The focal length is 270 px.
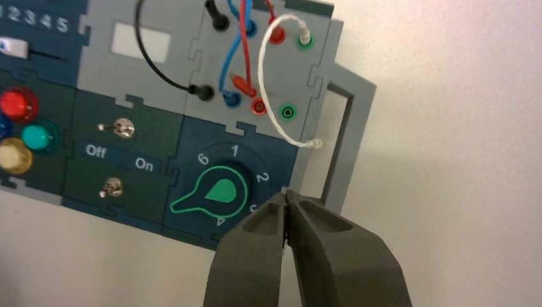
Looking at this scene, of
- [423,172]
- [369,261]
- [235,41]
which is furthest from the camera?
[423,172]

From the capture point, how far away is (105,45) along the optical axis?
8.97 inches

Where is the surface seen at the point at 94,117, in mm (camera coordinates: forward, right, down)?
(235, -153, -30)

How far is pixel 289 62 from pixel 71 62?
0.187m

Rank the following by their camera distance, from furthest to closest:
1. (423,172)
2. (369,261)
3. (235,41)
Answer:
(423,172) > (235,41) > (369,261)

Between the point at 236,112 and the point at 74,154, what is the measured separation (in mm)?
152

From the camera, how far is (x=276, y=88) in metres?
0.219

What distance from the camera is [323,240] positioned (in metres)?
0.082

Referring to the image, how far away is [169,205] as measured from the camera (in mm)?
238

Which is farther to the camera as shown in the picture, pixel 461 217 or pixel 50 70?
pixel 461 217

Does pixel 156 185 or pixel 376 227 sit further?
pixel 376 227

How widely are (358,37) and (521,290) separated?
33.4 centimetres

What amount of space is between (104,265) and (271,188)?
0.273 m

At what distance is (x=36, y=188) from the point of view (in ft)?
0.814

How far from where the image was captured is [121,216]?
0.244m

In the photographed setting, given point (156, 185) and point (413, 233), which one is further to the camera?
point (413, 233)

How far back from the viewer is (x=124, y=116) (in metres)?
0.233

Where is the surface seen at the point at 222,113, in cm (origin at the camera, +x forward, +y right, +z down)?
(22.4, -3.9, -3.2)

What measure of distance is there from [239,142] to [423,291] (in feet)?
0.917

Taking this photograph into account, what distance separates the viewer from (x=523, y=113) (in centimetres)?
28.4

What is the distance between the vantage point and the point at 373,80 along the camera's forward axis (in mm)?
295

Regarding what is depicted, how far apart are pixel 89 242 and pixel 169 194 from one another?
20.0 centimetres

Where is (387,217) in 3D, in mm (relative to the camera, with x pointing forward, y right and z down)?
(309, 134, 74)
